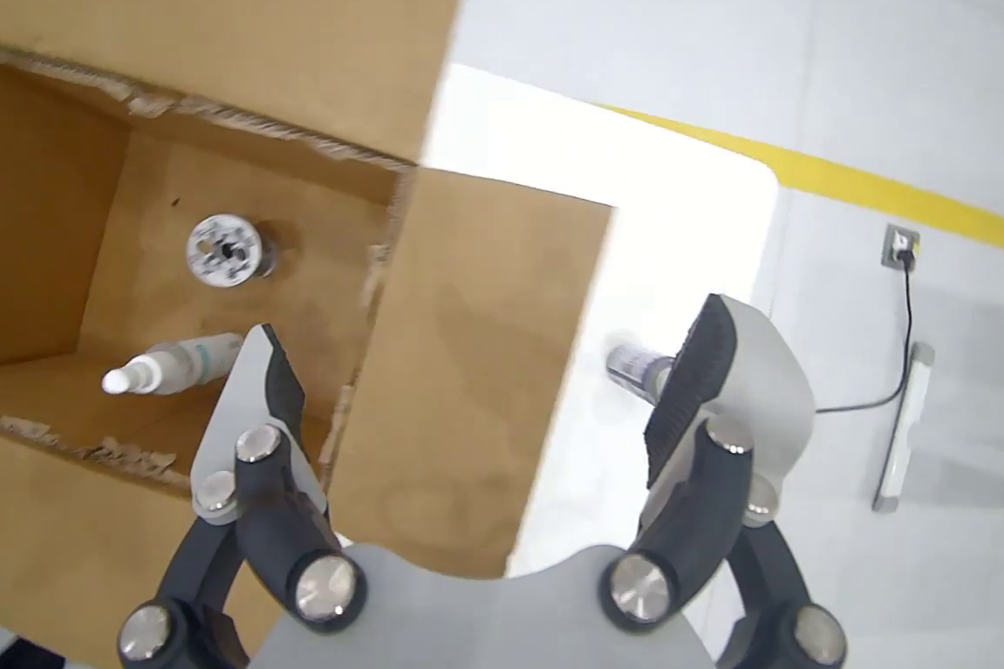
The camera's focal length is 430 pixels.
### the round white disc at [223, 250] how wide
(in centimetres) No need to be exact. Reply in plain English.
The width across the round white disc at [223, 250] works out to 6 cm.

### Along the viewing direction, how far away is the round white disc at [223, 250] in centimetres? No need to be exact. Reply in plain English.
Measured from the camera, the round white disc at [223, 250] is 34 cm away.

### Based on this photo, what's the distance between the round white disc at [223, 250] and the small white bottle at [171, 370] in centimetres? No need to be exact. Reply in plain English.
A string stretched from the round white disc at [223, 250] to the small white bottle at [171, 370] would measure 10 cm.

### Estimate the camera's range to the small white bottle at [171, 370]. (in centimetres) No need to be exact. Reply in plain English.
The camera sees the small white bottle at [171, 370] at a depth of 29 cm.

